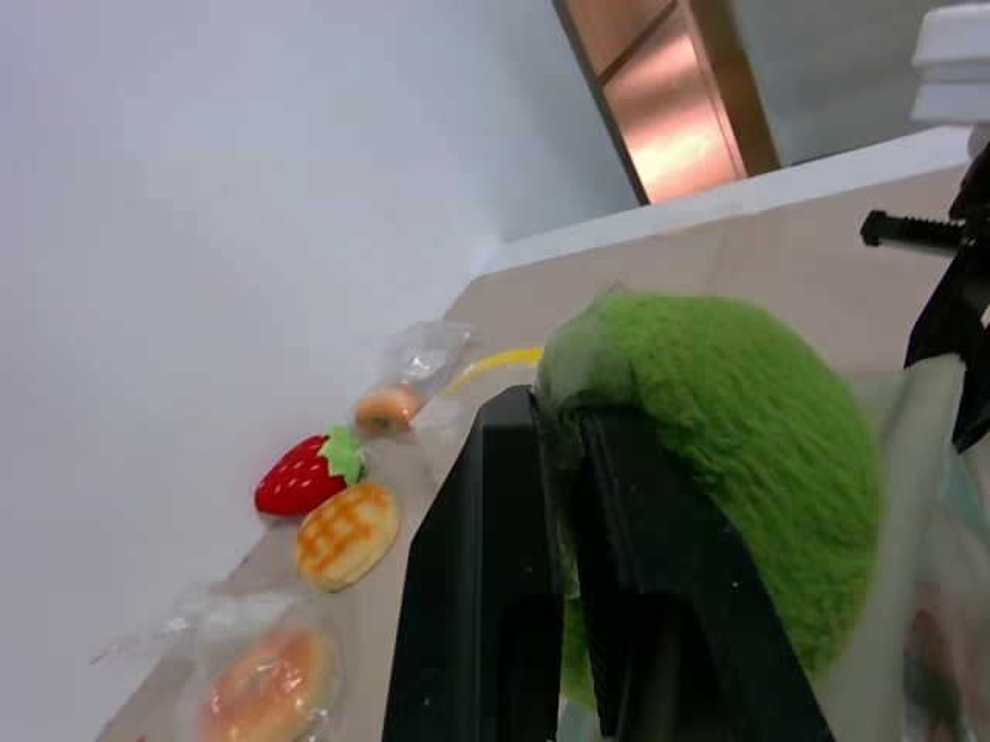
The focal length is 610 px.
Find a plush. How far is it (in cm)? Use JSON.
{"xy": [744, 402], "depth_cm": 7.4}
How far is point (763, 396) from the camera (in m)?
0.07
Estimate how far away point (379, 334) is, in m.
0.74
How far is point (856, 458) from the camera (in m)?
0.07
